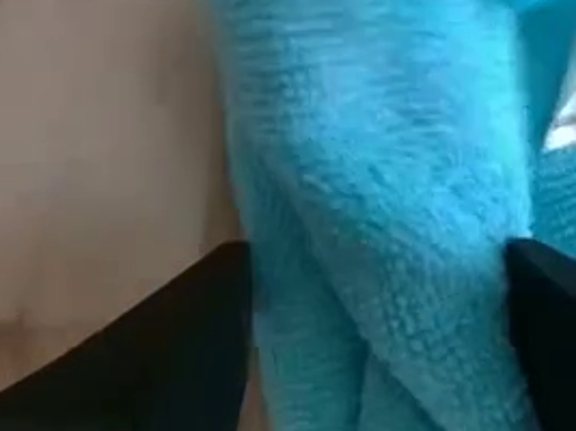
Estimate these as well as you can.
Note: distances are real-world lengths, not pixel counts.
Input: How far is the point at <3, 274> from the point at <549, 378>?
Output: Looks like 7.7 cm.
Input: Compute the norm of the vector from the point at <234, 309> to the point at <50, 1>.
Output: About 5.8 cm, straight-line.
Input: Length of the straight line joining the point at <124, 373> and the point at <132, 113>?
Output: Straight line: 5.6 cm.
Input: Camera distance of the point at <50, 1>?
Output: The point at <50, 1> sits about 10.9 cm away.
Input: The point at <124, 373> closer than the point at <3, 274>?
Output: yes
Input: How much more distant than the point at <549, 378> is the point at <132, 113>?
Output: My estimate is 2.1 cm.
